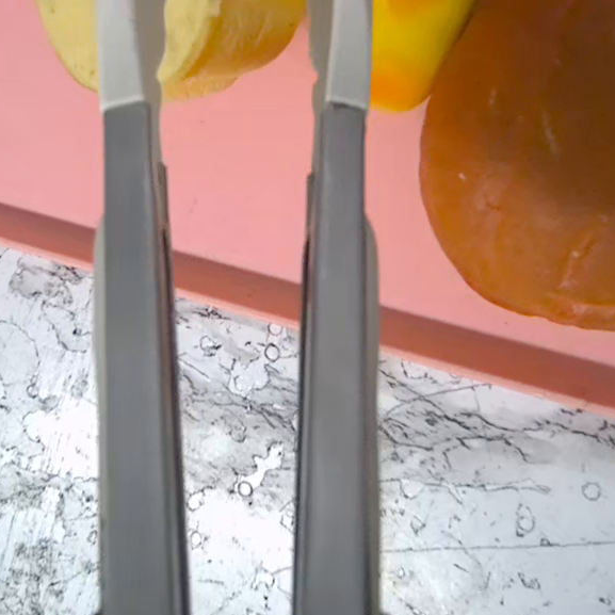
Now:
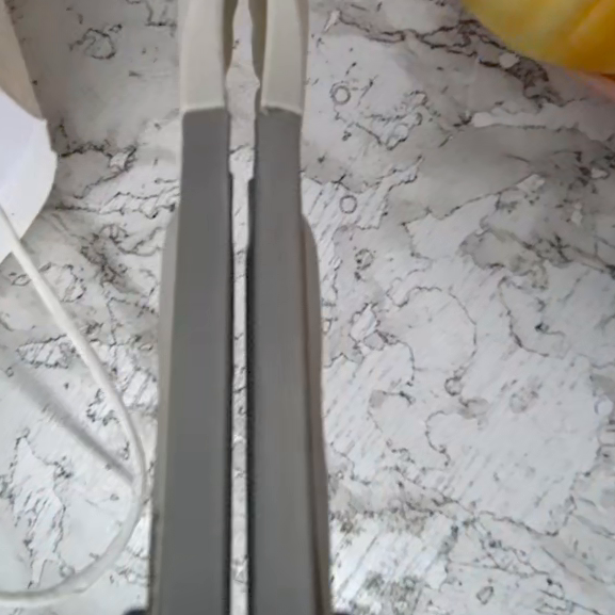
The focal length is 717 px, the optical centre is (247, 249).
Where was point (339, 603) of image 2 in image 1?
[3, 573]
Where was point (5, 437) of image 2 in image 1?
out of view
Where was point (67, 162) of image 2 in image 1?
out of view
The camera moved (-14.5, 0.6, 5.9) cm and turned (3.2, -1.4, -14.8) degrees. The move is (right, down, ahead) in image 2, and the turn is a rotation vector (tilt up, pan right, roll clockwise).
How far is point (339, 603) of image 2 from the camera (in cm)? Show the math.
In image 1: (3, 573)
Lens distortion: small, but non-square pixels can throw off triangulation
Depth by eye: about 21.5 cm
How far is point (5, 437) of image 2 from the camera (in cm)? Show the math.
In image 1: out of view, so can't triangulate
Depth by eye: about 24.7 cm
